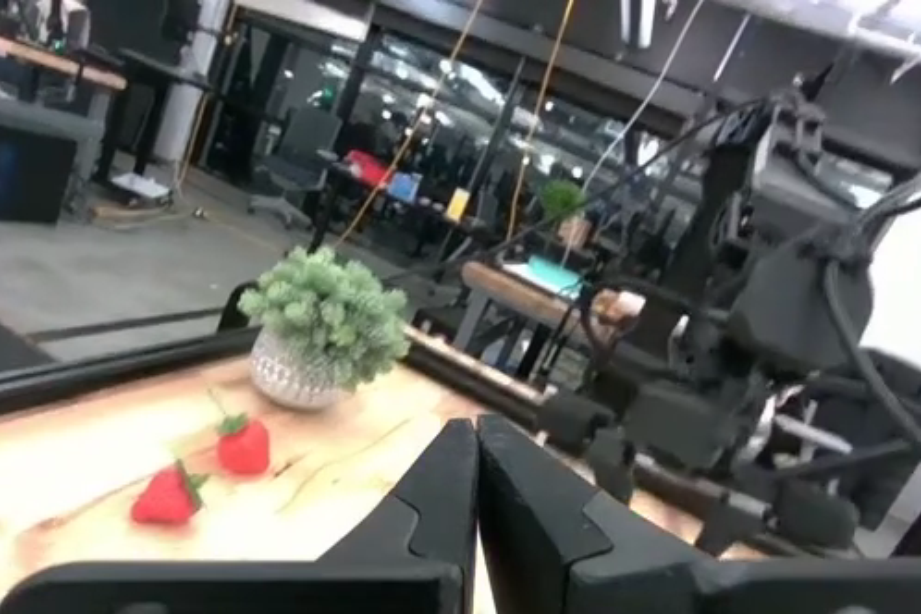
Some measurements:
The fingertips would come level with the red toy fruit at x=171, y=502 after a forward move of 19.4 cm.
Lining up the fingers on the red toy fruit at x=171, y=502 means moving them 15.2 cm left and 15.0 cm down.
